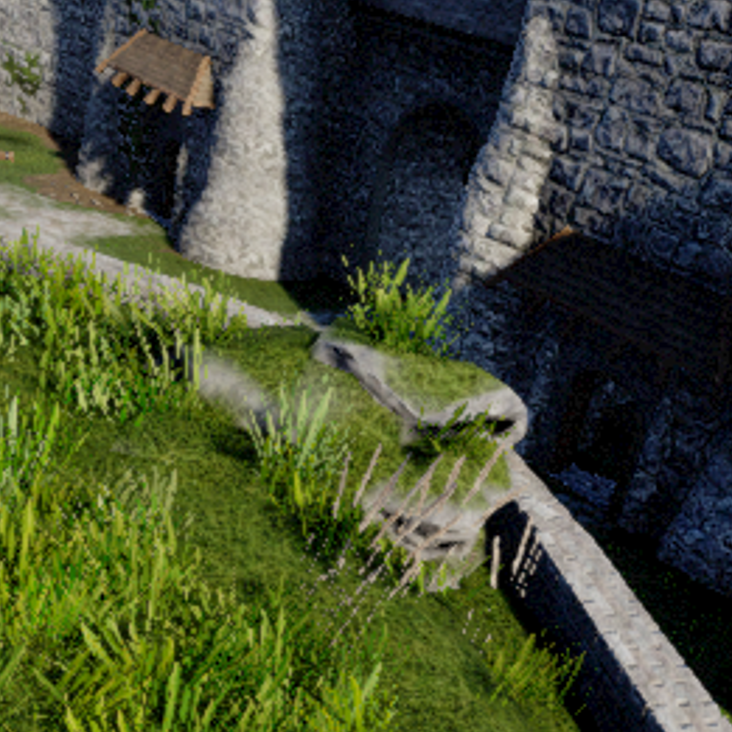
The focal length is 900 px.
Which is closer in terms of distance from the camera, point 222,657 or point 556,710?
point 222,657

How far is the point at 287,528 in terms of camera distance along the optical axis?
6514mm

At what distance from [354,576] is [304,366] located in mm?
2384

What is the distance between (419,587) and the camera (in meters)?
6.28

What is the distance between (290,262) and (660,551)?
17.1 meters

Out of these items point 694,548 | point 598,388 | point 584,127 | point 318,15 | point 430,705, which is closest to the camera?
point 430,705

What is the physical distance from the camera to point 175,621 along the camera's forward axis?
539cm

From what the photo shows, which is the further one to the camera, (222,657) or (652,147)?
(652,147)

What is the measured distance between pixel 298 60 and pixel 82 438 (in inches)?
922

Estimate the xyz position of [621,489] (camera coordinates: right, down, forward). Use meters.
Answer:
(5.38, 2.60, 18.06)

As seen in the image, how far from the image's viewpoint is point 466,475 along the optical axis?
7.41 meters

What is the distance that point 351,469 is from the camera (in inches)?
287

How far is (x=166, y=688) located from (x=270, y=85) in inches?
1005

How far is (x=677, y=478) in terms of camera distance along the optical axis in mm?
16995

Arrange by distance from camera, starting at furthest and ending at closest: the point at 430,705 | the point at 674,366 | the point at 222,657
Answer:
the point at 674,366 → the point at 430,705 → the point at 222,657

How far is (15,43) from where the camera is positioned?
42.3 m

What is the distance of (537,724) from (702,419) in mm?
12326

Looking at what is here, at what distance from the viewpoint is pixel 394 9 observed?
2711 cm

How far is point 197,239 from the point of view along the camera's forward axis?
98.3 feet

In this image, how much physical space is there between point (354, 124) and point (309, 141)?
1524mm

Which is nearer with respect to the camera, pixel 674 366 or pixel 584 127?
pixel 674 366

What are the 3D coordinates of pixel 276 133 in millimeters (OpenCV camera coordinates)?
(-2328, -6773, 28583)

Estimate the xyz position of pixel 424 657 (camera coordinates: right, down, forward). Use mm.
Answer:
(378, 1802, 5433)
